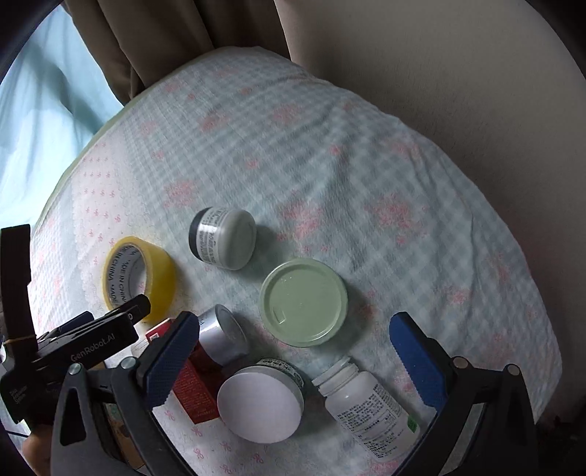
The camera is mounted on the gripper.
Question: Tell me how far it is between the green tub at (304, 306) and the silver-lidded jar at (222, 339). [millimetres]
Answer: about 71 mm

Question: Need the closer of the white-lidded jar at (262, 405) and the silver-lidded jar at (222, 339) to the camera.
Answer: the white-lidded jar

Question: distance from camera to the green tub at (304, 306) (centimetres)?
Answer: about 17.0 cm

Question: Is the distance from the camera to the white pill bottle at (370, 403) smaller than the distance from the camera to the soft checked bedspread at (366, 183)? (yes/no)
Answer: yes

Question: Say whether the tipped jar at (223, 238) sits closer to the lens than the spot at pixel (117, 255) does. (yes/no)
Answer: yes

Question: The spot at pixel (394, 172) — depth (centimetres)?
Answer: about 22.0 cm

